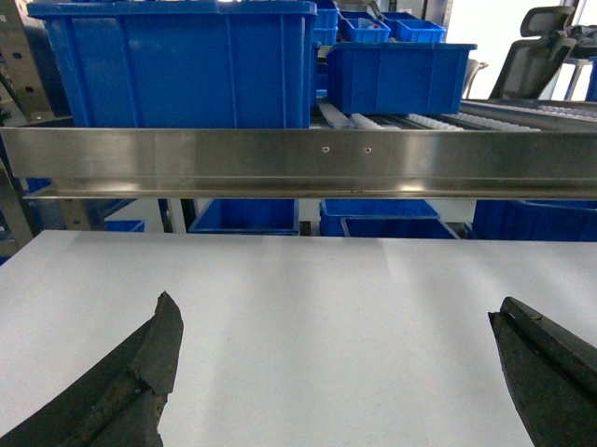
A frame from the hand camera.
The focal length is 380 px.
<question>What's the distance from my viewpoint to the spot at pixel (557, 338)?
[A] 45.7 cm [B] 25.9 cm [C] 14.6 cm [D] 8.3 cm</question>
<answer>[D] 8.3 cm</answer>
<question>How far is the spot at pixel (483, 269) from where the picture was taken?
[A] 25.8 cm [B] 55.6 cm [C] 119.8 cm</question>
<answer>[B] 55.6 cm</answer>
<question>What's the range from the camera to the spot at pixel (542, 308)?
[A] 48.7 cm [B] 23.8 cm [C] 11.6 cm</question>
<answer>[A] 48.7 cm</answer>
